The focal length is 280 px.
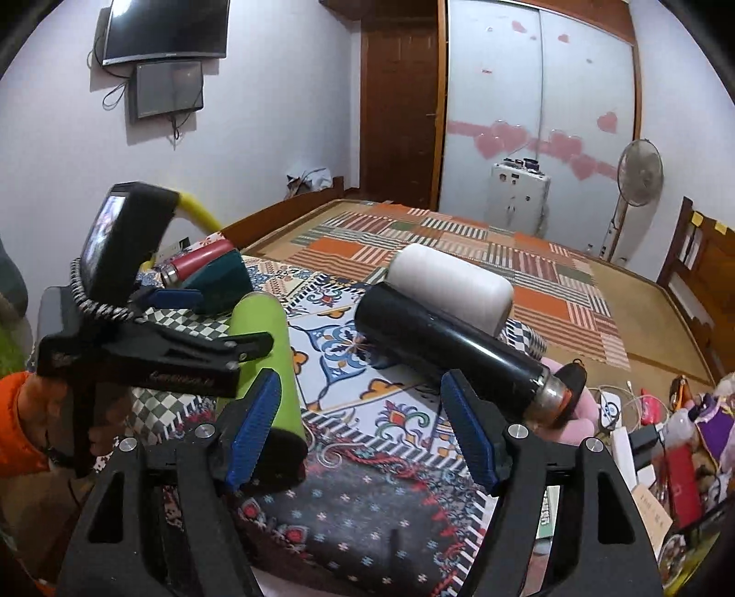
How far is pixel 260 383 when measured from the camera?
3.96 inches

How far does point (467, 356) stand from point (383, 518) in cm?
14.2

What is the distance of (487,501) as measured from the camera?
15.9 cm

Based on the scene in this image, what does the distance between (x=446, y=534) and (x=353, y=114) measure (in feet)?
10.29

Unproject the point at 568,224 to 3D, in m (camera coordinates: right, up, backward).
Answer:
(1.553, 0.596, -1.633)

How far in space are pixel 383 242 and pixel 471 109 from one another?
1.48 meters

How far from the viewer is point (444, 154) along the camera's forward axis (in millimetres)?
1840

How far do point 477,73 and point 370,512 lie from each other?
2.30 metres

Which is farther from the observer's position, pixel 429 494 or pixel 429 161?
pixel 429 161

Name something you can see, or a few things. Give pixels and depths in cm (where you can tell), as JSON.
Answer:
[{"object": "black flask", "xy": [441, 349], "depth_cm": 23.0}, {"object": "white cup", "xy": [450, 287], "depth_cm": 27.6}, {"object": "red flask", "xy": [198, 262]}, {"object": "green cup", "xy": [262, 318], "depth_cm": 23.1}]

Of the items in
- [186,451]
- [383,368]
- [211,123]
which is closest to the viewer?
[186,451]

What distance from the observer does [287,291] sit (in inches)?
15.74

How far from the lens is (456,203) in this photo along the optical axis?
2.00 meters

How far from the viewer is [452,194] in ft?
6.51

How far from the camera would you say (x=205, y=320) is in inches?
13.36

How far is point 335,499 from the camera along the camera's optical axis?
0.17 m

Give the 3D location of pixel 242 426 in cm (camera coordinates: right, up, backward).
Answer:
(-3.5, -3.7, -7.5)

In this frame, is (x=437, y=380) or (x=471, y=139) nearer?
(x=437, y=380)
